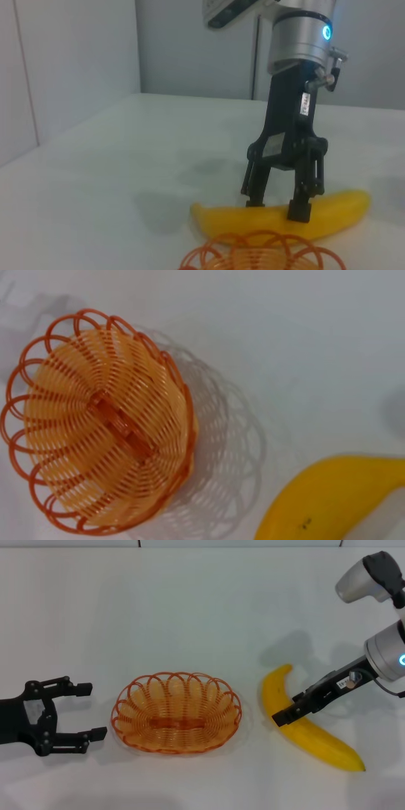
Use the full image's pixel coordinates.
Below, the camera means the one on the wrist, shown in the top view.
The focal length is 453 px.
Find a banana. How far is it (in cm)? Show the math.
Position in the image: (345, 208)
Edges: (199, 227), (366, 211)
Span in pixels = √((366 − 199)² + (227 − 211)²) = 168 px
Real span ≈ 17.0 cm
Depth = focal length × real span ÷ span in pixels = 453 × 17.0 ÷ 168 = 45.8 cm
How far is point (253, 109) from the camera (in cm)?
84.6
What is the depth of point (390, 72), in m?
0.821
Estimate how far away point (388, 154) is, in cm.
62.8
